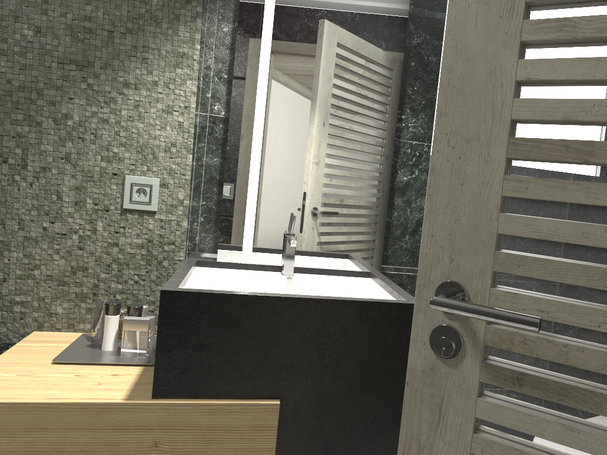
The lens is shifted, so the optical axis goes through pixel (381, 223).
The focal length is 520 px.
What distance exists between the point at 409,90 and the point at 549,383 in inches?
64.3

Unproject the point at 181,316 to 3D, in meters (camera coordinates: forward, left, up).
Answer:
(1.51, 0.58, -0.27)

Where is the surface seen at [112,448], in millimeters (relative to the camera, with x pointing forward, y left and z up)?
(1467, 762, -637)

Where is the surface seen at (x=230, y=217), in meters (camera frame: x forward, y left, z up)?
(2.07, 0.60, 0.02)

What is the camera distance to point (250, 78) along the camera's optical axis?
80.3 inches

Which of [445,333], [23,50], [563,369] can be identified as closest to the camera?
[563,369]

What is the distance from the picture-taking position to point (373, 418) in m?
1.68

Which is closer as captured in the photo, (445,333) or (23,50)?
(445,333)

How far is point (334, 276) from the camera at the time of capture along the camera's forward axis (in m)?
2.16

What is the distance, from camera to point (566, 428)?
0.84m

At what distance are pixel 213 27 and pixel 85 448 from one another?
1.53 m

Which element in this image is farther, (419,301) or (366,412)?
(366,412)

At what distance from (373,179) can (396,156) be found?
157 millimetres

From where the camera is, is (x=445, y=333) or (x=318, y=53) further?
(x=318, y=53)

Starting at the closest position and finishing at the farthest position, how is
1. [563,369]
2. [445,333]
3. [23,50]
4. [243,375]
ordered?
[563,369]
[445,333]
[243,375]
[23,50]

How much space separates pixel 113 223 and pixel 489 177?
1.65m

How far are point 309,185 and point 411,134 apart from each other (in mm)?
503

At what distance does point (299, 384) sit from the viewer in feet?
5.27

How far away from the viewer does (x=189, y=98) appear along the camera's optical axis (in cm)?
203

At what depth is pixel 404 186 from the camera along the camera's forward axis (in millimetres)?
2275

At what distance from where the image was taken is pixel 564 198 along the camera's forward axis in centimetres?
84

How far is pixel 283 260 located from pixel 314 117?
0.60 meters

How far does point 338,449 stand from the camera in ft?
5.43
